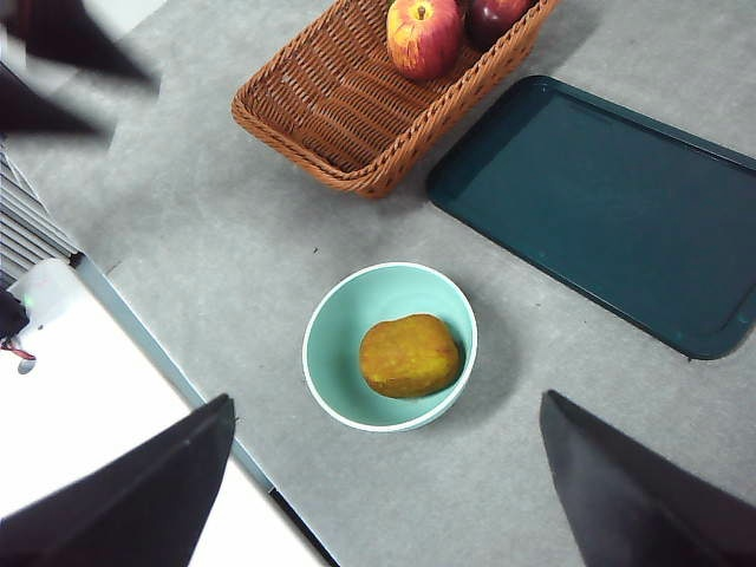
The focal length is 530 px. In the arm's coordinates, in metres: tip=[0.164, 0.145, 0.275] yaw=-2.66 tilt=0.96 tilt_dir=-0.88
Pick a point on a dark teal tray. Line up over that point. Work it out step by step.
Dark teal tray: pixel (629, 207)
Where the gripper would land: (501, 542)
Offset right in the image ≈ 0.123 m
Offset up in the image ≈ 0.228 m
Image right, in the arm's axes = (cos(yaw), sin(yaw)) = (cos(-2.66), sin(-2.66)) = (-0.886, -0.463)
Image up, in the arm's axes = (-sin(yaw), cos(yaw)) = (0.463, -0.886)
Move = offset right × image right + offset up × image up = 0.123 × (-0.886, -0.463) + 0.228 × (0.463, -0.886) = (-0.003, -0.259) m
Target = tip + move = (0.164, 0.145) + (-0.003, -0.259) = (0.161, -0.114) m
Distance to move = √((-0.003)² + (-0.259)²) = 0.259 m
Lined up before the move (within 0.02 m)? 0.259 ≥ 0.02, so no
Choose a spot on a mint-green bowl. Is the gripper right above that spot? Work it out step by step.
Mint-green bowl: pixel (384, 292)
Where the gripper would land: (501, 542)
Offset right in the image ≈ -0.065 m
Offset up in the image ≈ 0.167 m
Image right, in the arm's axes = (cos(yaw), sin(yaw)) = (cos(-2.66), sin(-2.66)) = (-0.886, -0.463)
Image up, in the arm's axes = (-sin(yaw), cos(yaw)) = (0.463, -0.886)
Move = offset right × image right + offset up × image up = -0.065 × (-0.886, -0.463) + 0.167 × (0.463, -0.886) = (0.135, -0.118) m
Target = tip + move = (0.164, 0.145) + (0.135, -0.118) = (0.299, 0.027) m
Distance to move = √(0.135² + (-0.118)²) = 0.179 m
Lined up (within 0.02 m)? 0.179 ≥ 0.02, so no
